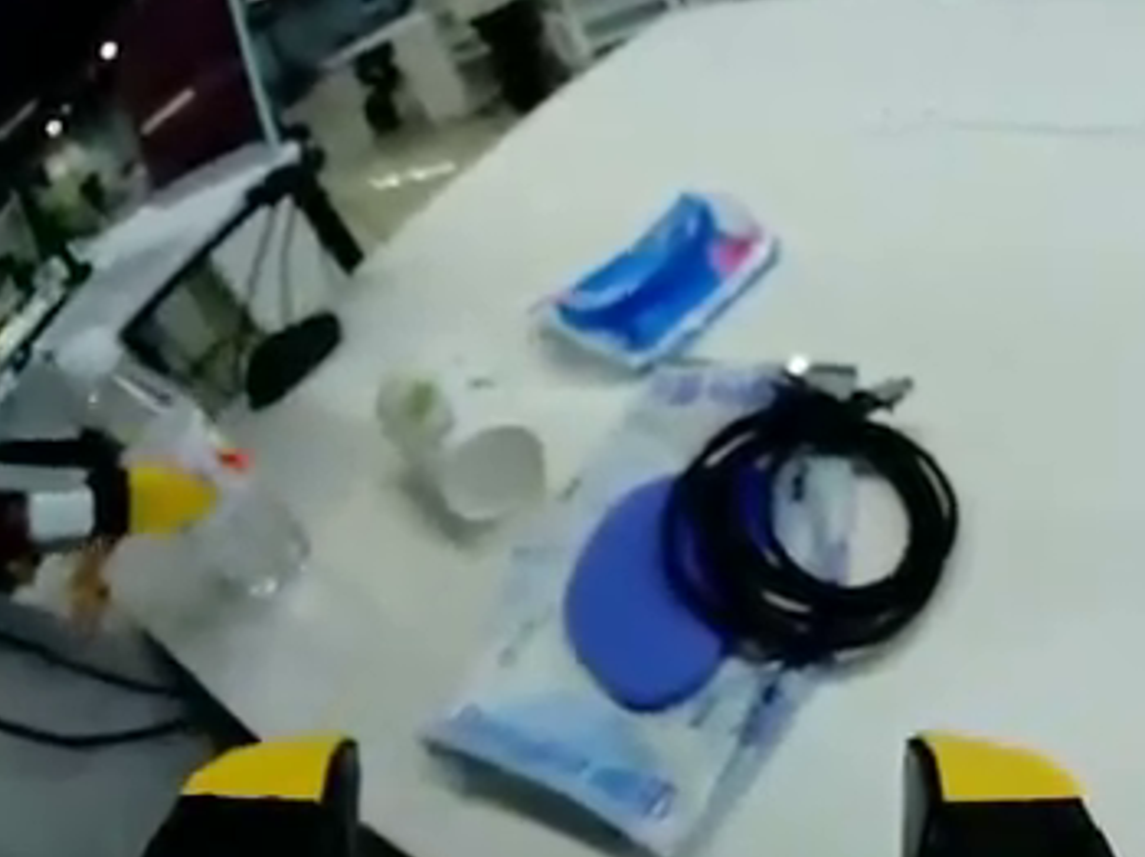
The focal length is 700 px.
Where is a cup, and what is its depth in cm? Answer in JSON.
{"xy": [456, 430], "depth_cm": 30.2}
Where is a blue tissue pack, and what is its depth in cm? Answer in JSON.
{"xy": [652, 299], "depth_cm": 39.3}
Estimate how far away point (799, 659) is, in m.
0.220
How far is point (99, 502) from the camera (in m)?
0.244
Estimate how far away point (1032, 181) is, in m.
0.371
